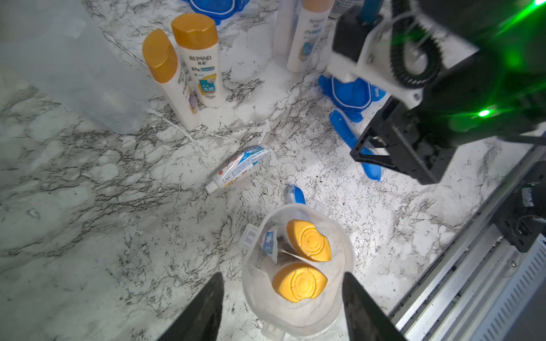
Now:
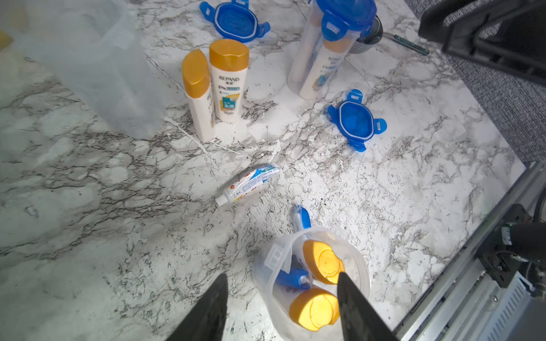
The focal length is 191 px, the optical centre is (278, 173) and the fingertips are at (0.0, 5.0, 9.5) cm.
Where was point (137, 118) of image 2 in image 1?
[120, 114]
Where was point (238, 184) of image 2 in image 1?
[226, 170]
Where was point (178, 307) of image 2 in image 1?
[179, 292]
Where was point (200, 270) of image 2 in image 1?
[197, 256]
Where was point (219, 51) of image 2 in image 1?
[181, 28]
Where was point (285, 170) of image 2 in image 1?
[277, 150]
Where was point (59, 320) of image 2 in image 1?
[71, 310]
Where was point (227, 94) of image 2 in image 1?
[203, 76]
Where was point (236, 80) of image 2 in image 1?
[208, 59]
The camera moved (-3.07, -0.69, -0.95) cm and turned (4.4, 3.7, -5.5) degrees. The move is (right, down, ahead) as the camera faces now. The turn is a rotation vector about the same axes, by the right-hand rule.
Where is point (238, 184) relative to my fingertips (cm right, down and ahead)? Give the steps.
Same point in image 1: (226, 170)
Lens distortion: small
Without the rotation = (226, 170) rotated by (-4.4, -3.7, 5.5) degrees = (212, 179)
Disparity in x = 212 - 238 = -26 px
Pixels from centre = 212 - 278 = -66 px
Depth = (focal length · move right - pixels from centre · move ahead) / disparity = (191 · (-3.07) - (-66) · (-0.95)) / (-26) = (-586.37 - 62.7) / (-26) = -649.07 / (-26) = 25.0 cm
Right of the camera = (x - centre x) · depth / focal length = (238 - 278) · 25.0 / 191 = -5.2 cm
Down from the camera = (y - centre y) · depth / focal length = (184 - 173) · 25.0 / 191 = 1.4 cm
Offset = (right, down, depth) - fingertips = (-5.2, 1.4, 25.0) - (0.0, 5.0, 9.5) = (-5.2, -3.6, 15.5) cm
Between the fingers? no
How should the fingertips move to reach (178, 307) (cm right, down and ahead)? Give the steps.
Same point in image 1: (179, 292)
Lens distortion: small
Without the rotation = (179, 292) rotated by (-4.4, -3.7, 5.5) degrees = (144, 307)
Disparity in x = 144 - 178 = -34 px
Pixels from centre = 144 - 278 = -134 px
Depth = (focal length · move right - pixels from centre · move ahead) / disparity = (191 · (-3.07) - (-134) · (-0.95)) / (-34) = (-586.37 - 127.3) / (-34) = -713.67 / (-34) = 21.0 cm
Right of the camera ≈ -11.1 cm
Down from the camera ≈ 13.9 cm
Offset = (right, down, depth) - fingertips = (-11.1, 13.9, 21.0) - (0.0, 5.0, 9.5) = (-11.1, 8.9, 11.5) cm
Between the fingers? no
